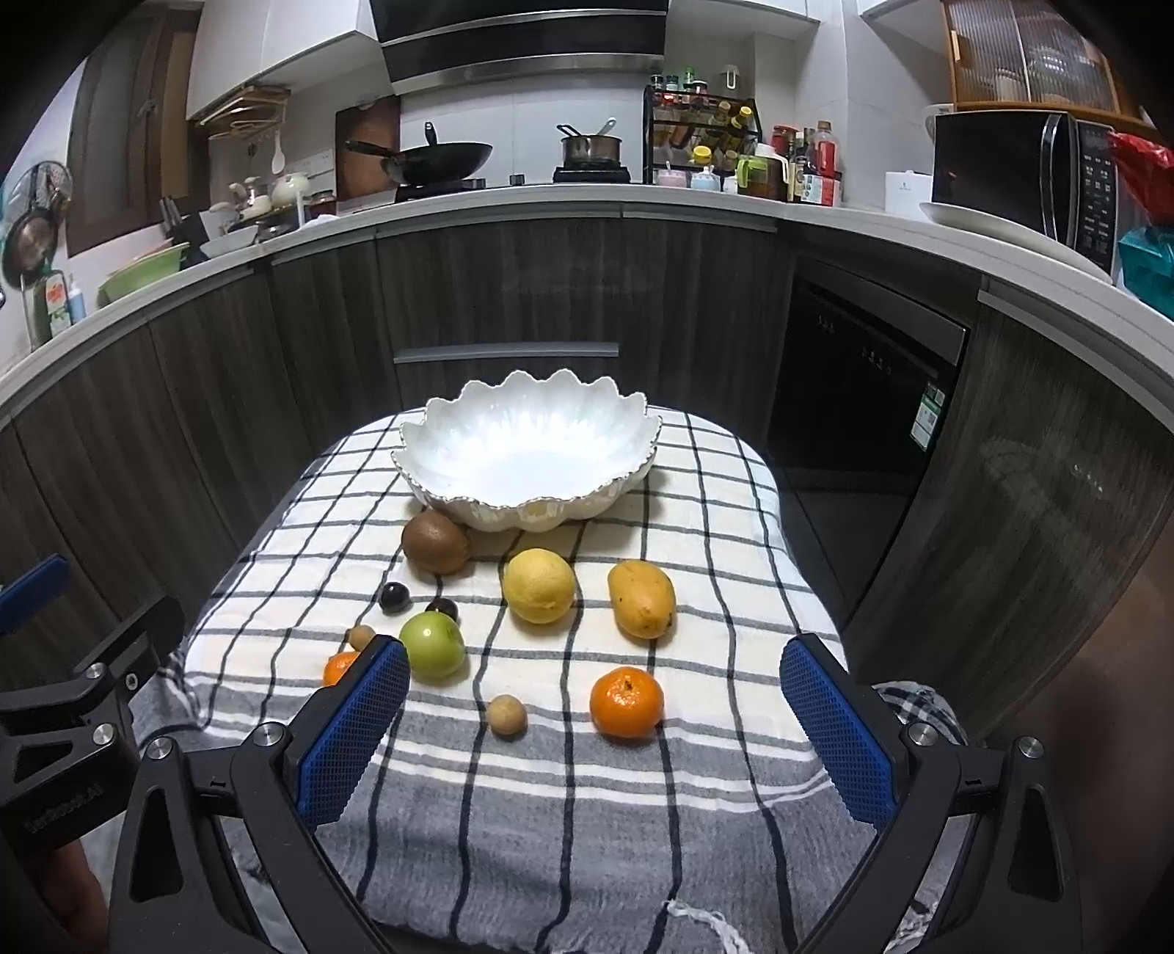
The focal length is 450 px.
Q: How wide is the lemon located at column 536, row 581 where the fingers would close on it? Report lengths in mm.
A: 54 millimeters
Q: How far is the green apple located at column 434, row 643 from where the picture was taken? Report lengths in mm.
A: 281 millimeters
Q: Of the checked cloth located at column 560, row 836 and the white scalloped bowl located at column 523, row 452, which has the smaller depth?
A: the checked cloth
Q: How far is the lemon located at column 536, row 581 from where the picture was taken? Report lengths in mm.
A: 320 millimeters
